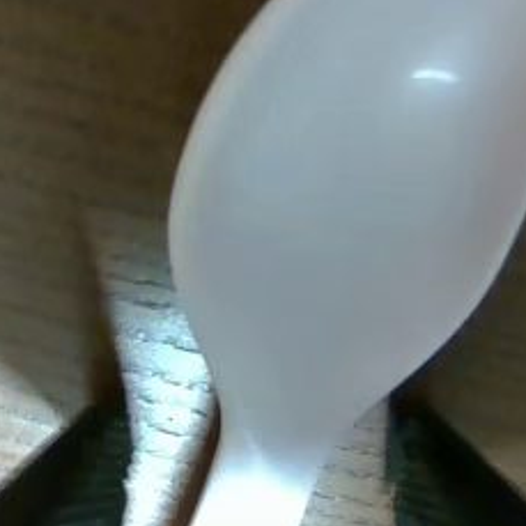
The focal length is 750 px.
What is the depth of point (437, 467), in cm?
7.4
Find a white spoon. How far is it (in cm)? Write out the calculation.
Pixel: (380, 223)
Edges: (178, 174), (472, 314)
Size in the image = sqrt((472 - 178)^2 + (314 - 174)^2) = 326 px
Real size: about 3.3 cm
Distance = focal length * real size / size in the image = 750 * 3.3 / 326 = 7.6 cm
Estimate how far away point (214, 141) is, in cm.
6.7
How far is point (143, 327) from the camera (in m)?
0.087
